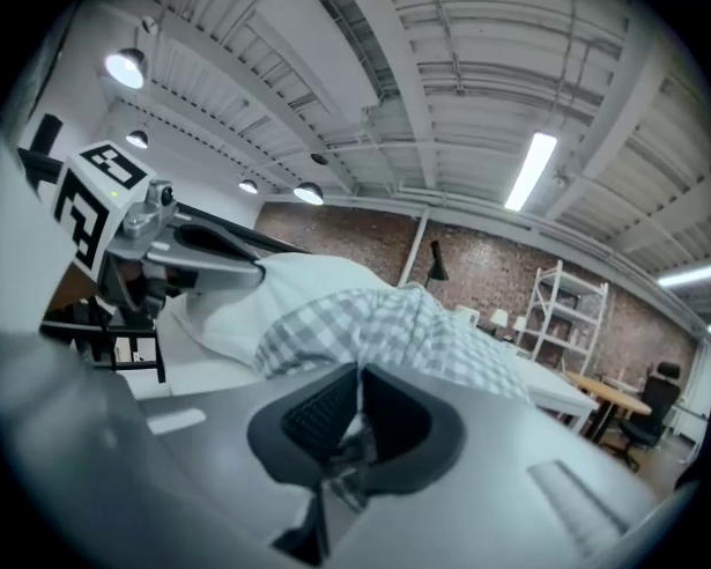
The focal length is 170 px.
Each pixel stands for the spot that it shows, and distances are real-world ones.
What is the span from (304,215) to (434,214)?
132.55 inches

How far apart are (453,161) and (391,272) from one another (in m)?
2.112

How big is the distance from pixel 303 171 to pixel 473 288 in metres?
4.654

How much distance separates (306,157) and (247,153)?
1.497m

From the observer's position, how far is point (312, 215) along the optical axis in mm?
4422

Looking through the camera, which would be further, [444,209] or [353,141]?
[444,209]

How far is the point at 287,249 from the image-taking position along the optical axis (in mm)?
1034

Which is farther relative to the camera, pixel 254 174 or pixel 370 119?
pixel 254 174

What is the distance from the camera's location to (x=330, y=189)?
4.282 m

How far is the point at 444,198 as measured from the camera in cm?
241.8

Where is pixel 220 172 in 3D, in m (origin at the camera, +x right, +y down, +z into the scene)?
(-4.177, -3.391, 4.044)

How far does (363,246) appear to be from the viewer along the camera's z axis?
356.6 cm

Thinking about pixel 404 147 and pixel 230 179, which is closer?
pixel 404 147

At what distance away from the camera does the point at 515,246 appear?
2.230 meters

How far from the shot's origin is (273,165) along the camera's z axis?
381.0cm

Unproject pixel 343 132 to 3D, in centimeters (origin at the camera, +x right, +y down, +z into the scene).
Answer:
(-19.8, -240.5, 224.2)

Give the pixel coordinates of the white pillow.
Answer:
[278,286]

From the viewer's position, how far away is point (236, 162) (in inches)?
167.41
